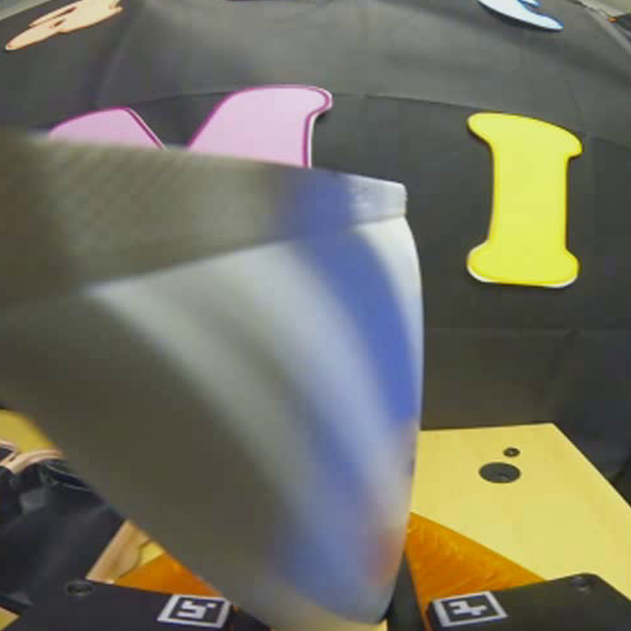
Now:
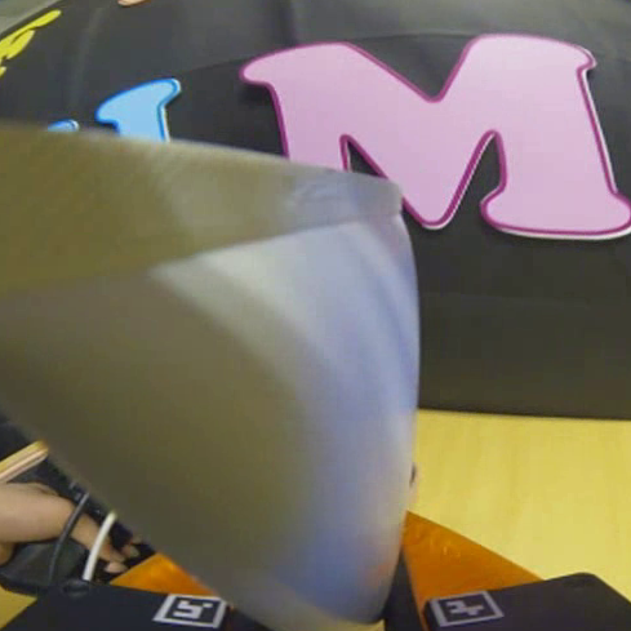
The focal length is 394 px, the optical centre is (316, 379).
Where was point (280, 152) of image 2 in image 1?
hidden
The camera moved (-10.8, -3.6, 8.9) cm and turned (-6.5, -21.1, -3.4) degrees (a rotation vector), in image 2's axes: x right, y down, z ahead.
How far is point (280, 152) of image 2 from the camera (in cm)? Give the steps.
Same point in image 1: hidden, so can't triangulate
Depth by eye: about 36.1 cm
